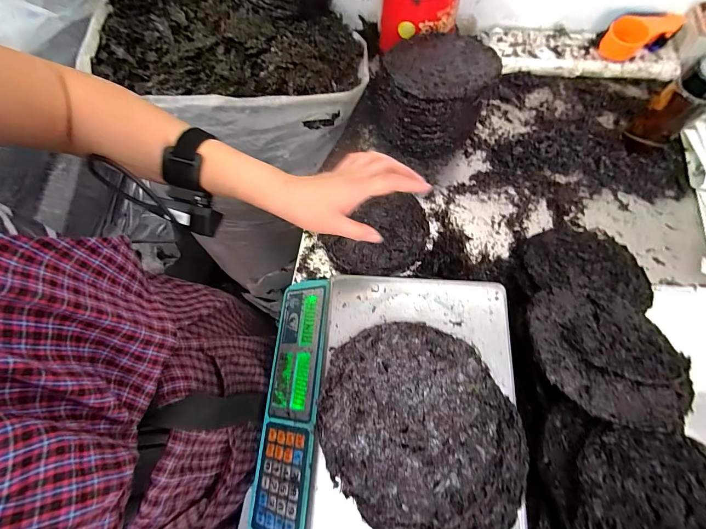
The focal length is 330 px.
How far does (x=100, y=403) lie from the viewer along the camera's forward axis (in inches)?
8.19

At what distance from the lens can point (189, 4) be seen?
2.221 ft

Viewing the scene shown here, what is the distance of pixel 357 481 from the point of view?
1.101 feet

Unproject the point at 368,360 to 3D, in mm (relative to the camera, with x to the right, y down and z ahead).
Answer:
(18, 111, 379)

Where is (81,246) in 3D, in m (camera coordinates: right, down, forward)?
(-0.183, -0.012, 0.219)

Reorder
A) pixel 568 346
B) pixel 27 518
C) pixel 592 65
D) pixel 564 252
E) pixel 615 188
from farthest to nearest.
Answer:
pixel 592 65 → pixel 615 188 → pixel 564 252 → pixel 568 346 → pixel 27 518

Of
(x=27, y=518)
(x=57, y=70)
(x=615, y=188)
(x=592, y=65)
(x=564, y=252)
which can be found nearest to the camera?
(x=27, y=518)

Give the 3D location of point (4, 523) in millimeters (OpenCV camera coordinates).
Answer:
(-162, 120, 151)

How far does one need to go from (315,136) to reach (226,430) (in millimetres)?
529

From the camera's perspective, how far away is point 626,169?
672 mm

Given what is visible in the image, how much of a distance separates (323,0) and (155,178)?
2.043 ft

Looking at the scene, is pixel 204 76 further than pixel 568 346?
Yes

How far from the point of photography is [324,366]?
0.379 meters

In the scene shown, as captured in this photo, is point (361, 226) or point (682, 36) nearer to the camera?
point (361, 226)

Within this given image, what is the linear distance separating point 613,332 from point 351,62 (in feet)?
2.208

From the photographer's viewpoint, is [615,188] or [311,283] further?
[615,188]

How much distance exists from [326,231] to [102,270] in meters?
0.189

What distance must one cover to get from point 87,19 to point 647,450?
1.211 metres

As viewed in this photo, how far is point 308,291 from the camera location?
19.18 inches

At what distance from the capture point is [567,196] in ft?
2.188

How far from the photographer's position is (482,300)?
1.390 feet

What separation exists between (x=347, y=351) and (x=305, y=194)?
186 millimetres

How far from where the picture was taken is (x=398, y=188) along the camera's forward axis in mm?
337
